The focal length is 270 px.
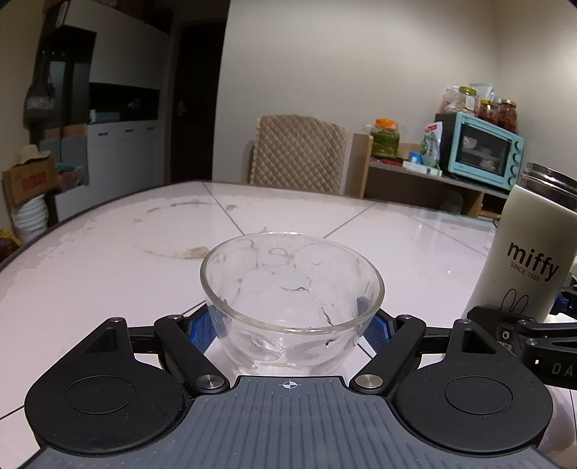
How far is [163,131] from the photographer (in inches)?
106.22

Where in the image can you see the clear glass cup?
(292, 303)

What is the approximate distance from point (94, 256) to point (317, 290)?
28.4 cm

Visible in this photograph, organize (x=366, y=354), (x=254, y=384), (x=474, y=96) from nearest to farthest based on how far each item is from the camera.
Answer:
1. (x=254, y=384)
2. (x=366, y=354)
3. (x=474, y=96)

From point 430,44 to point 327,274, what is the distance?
157.7 cm

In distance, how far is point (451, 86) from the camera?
1135 mm

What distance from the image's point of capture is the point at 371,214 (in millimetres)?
538

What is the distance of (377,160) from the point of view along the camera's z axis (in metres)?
1.054

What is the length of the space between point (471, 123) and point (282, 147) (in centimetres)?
88.6

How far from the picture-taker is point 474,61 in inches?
41.24

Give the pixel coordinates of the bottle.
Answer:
[530,267]

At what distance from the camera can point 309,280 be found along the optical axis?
143 millimetres

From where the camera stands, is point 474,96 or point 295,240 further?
point 474,96

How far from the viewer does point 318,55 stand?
3.798 ft

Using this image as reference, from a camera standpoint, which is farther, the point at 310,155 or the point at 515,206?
the point at 310,155

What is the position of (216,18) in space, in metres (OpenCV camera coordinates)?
(-0.821, -2.370, 2.191)

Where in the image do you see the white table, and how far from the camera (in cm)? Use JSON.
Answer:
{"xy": [108, 260], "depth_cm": 26.6}

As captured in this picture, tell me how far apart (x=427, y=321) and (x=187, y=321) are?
22.7 cm

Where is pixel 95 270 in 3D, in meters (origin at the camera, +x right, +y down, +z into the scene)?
(-0.217, 0.039, 0.243)

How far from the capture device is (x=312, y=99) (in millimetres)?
1247
